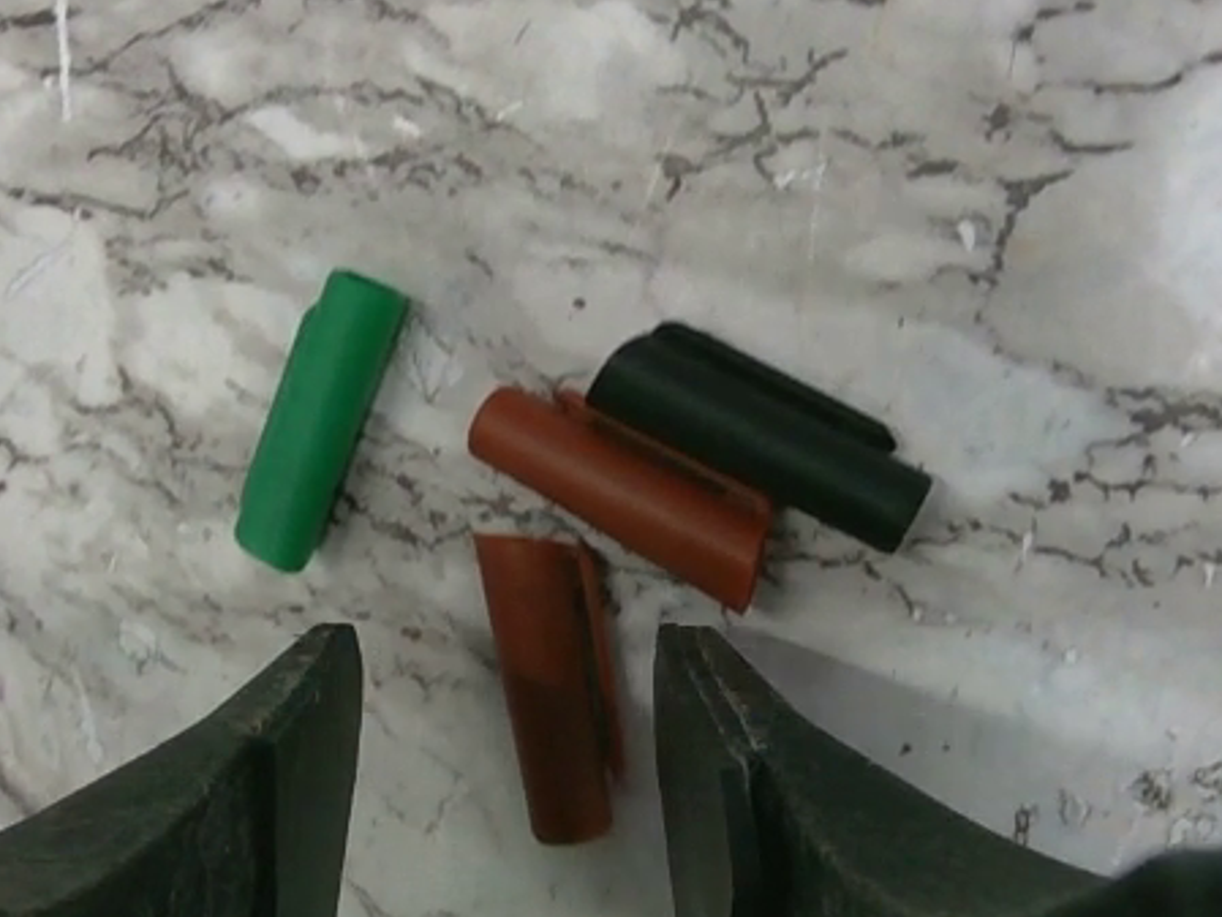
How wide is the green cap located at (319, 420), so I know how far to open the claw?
0.5 inches
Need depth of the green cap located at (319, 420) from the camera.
6.4 inches
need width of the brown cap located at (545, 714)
0.6 inches
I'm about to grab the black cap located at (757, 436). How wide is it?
0.6 inches
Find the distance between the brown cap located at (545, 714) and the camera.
6.2 inches
